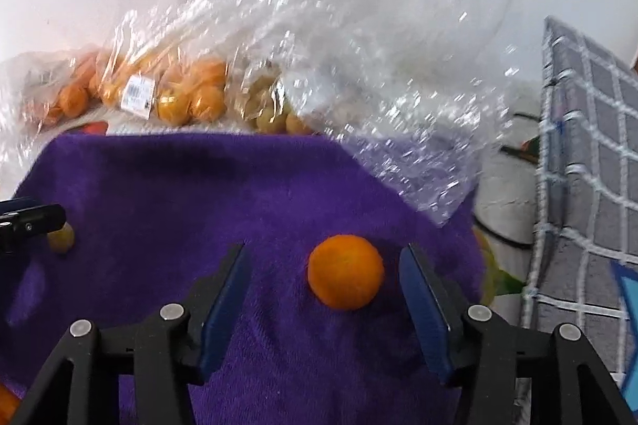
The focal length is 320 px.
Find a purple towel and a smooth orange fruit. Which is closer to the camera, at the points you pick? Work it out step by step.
Purple towel: at (320, 398), depth ≈ 12.8 cm
Smooth orange fruit: at (343, 268), depth ≈ 15.3 cm
Comparison: 12.8 < 15.3
Closer to the camera: purple towel
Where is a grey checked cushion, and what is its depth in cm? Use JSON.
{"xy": [600, 114], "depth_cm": 18.4}
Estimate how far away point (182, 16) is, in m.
0.280
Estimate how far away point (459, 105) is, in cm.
17.3
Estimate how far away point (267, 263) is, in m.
0.183
